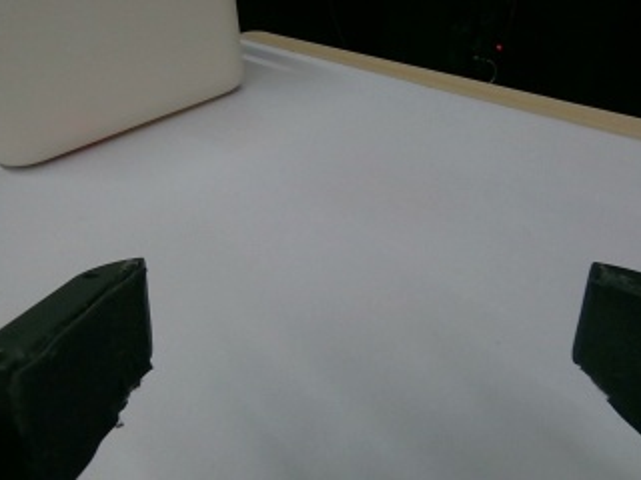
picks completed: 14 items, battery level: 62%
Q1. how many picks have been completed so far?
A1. 14 items have been picked so far.

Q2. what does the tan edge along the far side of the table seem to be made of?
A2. it looks like wood.

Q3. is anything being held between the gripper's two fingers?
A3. no, the space between the fingers is empty.

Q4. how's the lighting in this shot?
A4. it's rather dim, with the background almost completely black.

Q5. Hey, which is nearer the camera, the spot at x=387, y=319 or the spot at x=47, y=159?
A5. the spot at x=387, y=319

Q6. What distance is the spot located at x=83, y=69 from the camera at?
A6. approx. 328 millimetres

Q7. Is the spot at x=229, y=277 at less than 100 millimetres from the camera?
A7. nope

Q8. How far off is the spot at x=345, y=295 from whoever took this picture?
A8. approx. 223 millimetres

